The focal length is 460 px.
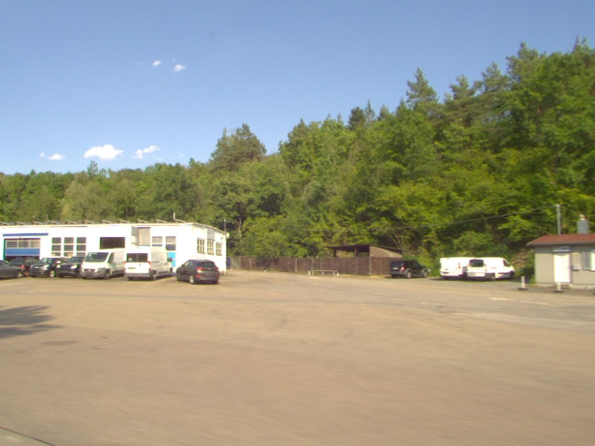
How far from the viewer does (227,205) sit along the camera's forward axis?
7134 centimetres

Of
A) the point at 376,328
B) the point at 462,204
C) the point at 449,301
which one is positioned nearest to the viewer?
the point at 376,328

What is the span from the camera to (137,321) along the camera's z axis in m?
13.0

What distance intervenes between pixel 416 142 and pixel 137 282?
37906 millimetres

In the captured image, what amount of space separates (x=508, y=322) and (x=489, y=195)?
32.1 metres

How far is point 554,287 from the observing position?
110 ft

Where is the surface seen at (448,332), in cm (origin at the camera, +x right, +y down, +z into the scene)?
(414, 291, 1302)

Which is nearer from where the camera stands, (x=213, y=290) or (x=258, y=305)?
(x=258, y=305)

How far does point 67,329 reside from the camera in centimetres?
1101

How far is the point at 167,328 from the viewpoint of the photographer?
1184 cm

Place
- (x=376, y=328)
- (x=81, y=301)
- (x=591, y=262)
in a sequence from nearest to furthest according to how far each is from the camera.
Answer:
(x=376, y=328), (x=81, y=301), (x=591, y=262)

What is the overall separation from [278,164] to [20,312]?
2341 inches

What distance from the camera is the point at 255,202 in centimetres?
7251

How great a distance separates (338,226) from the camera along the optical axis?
201 ft

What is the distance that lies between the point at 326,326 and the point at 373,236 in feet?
164

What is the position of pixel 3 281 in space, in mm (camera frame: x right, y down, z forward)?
(-19573, 3736, 28673)

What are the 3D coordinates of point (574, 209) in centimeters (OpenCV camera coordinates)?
(2334, -107, 4140)

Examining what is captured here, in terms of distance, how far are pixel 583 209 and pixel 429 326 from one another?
111 feet

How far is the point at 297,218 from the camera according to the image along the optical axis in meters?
69.1

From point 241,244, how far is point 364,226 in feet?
68.6

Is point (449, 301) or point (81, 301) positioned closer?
point (81, 301)

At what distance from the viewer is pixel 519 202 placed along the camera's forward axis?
1739 inches

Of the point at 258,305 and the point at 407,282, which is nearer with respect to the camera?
the point at 258,305
